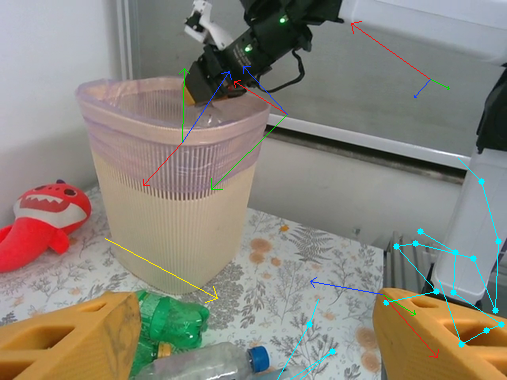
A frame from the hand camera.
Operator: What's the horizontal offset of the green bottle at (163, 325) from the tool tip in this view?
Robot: For the green bottle at (163, 325): 0.123 m to the left.
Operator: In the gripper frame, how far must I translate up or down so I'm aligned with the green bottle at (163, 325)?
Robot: It's 0.277 m down.
